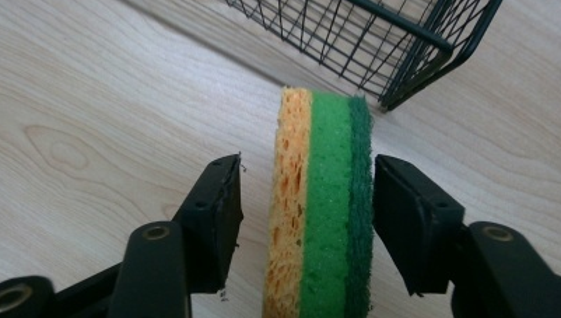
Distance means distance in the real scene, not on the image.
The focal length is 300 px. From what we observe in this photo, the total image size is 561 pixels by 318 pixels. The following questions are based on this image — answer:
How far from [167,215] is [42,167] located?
81 millimetres

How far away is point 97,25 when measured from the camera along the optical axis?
0.187 meters

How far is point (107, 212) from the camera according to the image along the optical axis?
177mm

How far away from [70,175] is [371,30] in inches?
7.80

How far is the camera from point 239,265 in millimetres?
171

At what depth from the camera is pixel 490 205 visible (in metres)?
0.169

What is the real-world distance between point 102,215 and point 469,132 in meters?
0.218

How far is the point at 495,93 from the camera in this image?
0.572 feet

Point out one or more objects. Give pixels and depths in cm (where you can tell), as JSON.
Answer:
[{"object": "basket", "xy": [406, 38]}, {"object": "sponge", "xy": [322, 222], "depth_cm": 7.5}]

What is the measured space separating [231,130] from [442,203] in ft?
0.421

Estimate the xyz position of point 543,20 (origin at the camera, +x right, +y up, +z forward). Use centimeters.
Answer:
(15.5, 8.2, 17.7)

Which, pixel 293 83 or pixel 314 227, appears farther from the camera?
pixel 293 83

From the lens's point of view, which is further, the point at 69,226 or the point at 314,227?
the point at 69,226

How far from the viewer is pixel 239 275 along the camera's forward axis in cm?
17.1

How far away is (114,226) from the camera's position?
0.176 meters

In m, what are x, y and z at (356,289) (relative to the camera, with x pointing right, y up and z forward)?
(0.019, -0.032, 0.074)

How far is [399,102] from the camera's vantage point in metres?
0.154
